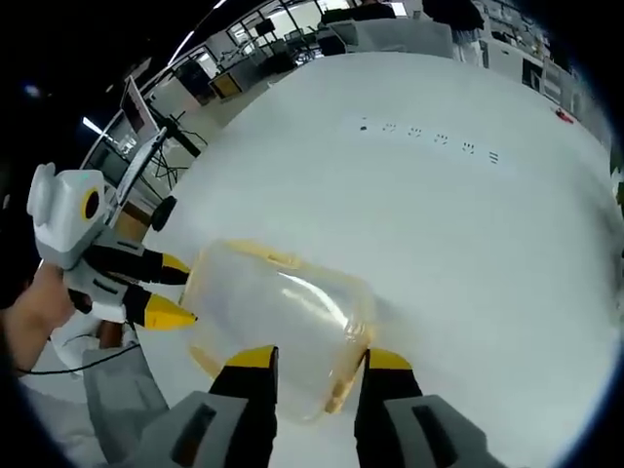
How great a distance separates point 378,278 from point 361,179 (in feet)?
0.432

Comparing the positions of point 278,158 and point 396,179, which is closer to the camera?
point 396,179

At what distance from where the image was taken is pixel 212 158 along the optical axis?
1.566ft

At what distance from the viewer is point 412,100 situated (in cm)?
29.2

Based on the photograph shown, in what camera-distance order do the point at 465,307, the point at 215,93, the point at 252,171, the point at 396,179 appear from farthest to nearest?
the point at 215,93
the point at 252,171
the point at 396,179
the point at 465,307

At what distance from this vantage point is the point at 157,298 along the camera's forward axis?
0.128 metres

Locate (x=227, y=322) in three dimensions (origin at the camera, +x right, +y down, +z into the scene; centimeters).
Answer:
(-10.5, 9.0, 22.6)

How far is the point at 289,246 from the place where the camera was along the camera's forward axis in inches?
9.77

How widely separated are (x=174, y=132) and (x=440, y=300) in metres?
0.854

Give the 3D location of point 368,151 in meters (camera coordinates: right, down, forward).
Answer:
(0.080, -0.142, 0.269)

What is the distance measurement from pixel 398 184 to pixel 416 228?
6.5 cm

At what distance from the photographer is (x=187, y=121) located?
339.2 cm

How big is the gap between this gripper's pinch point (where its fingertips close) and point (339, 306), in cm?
5.9

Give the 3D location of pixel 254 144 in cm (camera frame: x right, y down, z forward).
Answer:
(-13.0, -23.2, 40.4)

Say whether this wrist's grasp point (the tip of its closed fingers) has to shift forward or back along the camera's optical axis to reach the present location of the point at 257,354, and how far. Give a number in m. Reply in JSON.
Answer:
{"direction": "back", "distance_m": 0.034}

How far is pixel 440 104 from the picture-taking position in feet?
0.868

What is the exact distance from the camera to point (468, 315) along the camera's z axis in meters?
0.142

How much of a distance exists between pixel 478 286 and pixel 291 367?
0.197m

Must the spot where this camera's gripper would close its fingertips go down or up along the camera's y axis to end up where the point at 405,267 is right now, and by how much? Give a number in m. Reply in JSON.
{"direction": "up", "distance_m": 0.037}

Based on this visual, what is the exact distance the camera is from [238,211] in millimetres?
318

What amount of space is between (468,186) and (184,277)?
1.117 ft

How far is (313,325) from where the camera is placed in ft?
0.602

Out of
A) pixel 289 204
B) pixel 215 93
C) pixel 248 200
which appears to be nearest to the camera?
pixel 289 204

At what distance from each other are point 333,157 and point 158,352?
46.1cm

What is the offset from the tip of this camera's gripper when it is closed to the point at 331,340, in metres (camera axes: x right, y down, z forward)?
(0.006, 0.028, 0.044)
